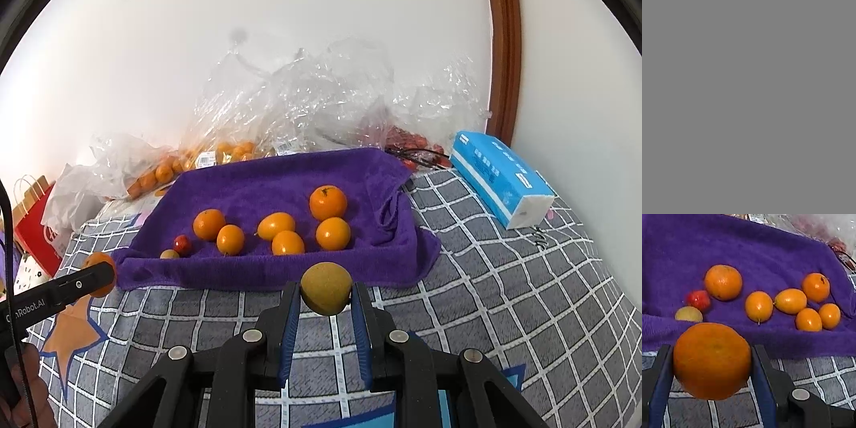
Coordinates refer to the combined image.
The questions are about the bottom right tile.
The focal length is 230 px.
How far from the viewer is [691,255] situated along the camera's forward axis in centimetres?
28.3

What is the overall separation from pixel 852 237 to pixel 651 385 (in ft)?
1.88

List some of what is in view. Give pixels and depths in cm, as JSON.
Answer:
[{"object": "purple towel", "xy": [715, 241], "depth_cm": 32.4}, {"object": "small red fruit", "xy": [698, 299], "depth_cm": 21.9}]

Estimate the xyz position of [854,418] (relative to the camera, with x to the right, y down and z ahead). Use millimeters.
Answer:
(40, 37, 75)

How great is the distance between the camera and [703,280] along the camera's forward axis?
0.870ft

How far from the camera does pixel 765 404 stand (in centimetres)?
8.8

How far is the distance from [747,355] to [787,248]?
0.32 meters

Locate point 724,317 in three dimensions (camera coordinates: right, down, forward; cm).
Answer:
(-2.7, -0.4, 24.6)

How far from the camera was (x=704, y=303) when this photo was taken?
0.731ft

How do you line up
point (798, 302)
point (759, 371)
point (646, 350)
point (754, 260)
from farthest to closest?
point (754, 260) > point (798, 302) > point (646, 350) > point (759, 371)

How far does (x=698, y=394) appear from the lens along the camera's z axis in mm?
109

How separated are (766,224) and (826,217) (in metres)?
0.12

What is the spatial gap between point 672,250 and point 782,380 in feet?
0.77

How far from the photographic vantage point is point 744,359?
11.0cm

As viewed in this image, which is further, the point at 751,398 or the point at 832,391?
the point at 832,391

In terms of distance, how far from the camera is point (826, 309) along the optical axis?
0.977 ft

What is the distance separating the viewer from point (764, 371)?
0.10 metres

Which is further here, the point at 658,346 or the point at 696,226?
the point at 696,226
